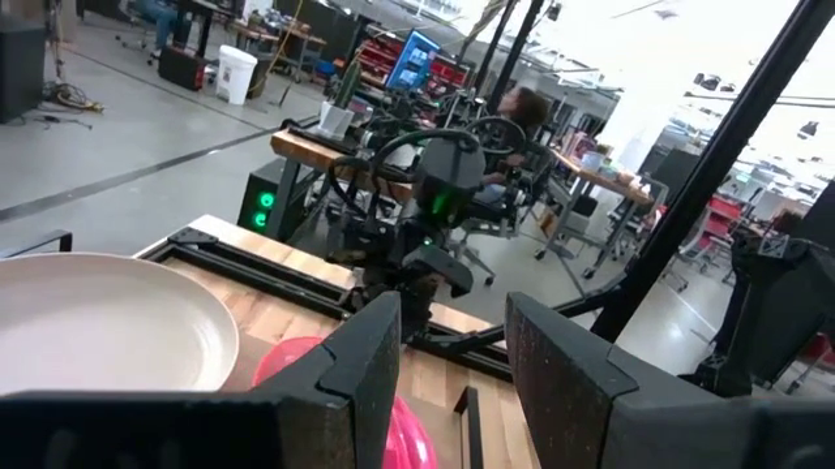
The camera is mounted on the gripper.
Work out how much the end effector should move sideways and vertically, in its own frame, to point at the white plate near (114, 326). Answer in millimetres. left 263 millimetres, down 130 millimetres
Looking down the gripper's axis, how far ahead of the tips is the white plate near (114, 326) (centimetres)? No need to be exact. approx. 20 centimetres
